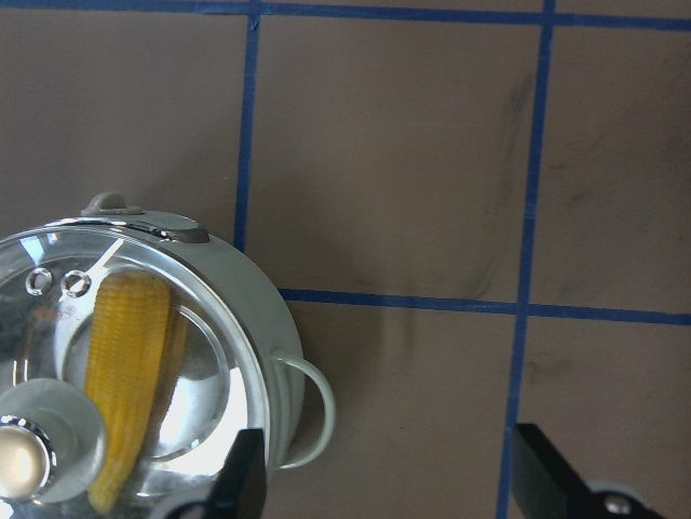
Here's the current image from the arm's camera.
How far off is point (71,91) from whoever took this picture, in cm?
About 42.7 cm
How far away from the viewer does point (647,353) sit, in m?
About 0.415 m
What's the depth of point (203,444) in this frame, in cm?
About 38.2 cm
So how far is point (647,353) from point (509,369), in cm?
About 11.5 cm
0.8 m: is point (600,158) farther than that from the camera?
No
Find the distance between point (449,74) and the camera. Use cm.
About 41.2 cm
